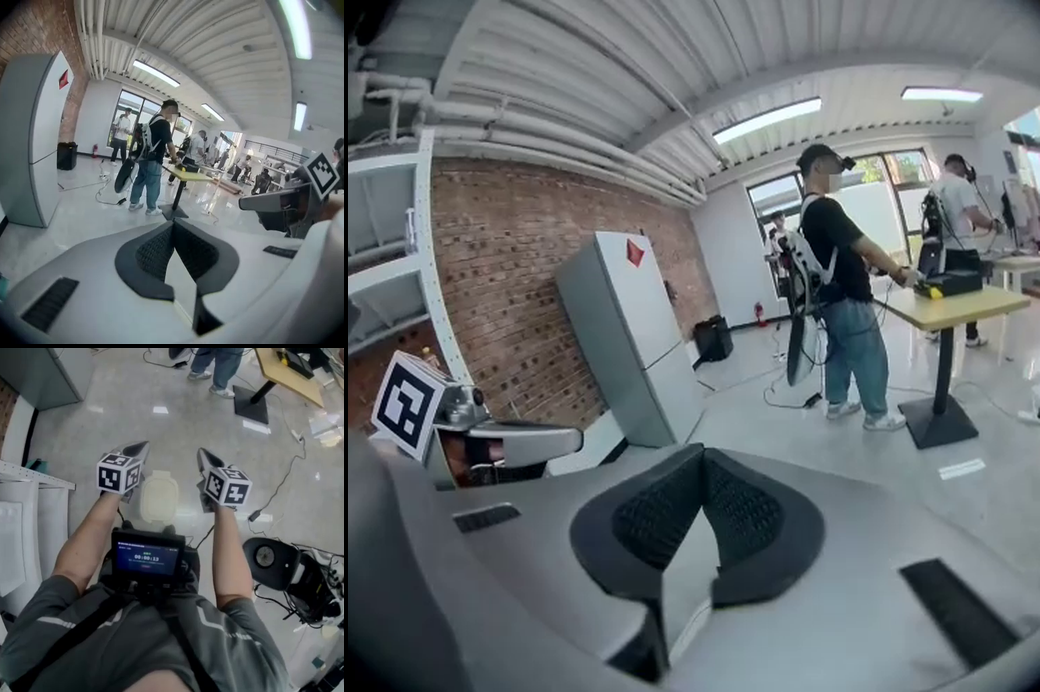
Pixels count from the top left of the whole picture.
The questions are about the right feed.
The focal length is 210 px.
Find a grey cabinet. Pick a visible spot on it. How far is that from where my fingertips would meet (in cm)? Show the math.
Where the fingertips would meet: pixel (696, 443), depth ≈ 10.7 cm
Grey cabinet: pixel (630, 339), depth ≈ 116.2 cm
Forward = object depth - fingertip depth = 116.2 - 10.7 = 105.5 cm
Right of the fingertips ≈ -44.5 cm
Down from the fingertips ≈ -8.2 cm
Straight-line distance = √(forward² + right² + down²) = √(105.5² + (-44.5)² + (-8.2)²) = 114.8 cm
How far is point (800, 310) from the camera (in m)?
0.992
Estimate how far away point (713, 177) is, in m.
3.067
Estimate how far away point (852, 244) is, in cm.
74.2
